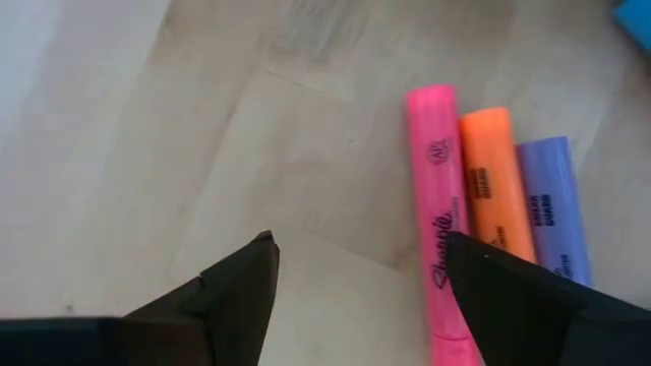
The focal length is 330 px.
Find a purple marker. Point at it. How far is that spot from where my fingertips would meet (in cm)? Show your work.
Where the fingertips would meet: at (358, 244), depth ≈ 11.0 cm
Purple marker: at (550, 198), depth ≈ 11.5 cm
Ahead = object depth - fingertip depth = 11.5 - 11.0 = 0.5 cm
Right of the fingertips ≈ 6.8 cm
Down from the fingertips ≈ -1.5 cm
Distance = √(ahead² + right² + down²) = √(0.5² + 6.8² + (-1.5)²) = 7.0 cm
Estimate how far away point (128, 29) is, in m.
0.15
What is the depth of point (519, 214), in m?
0.11
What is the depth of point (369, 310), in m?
0.13
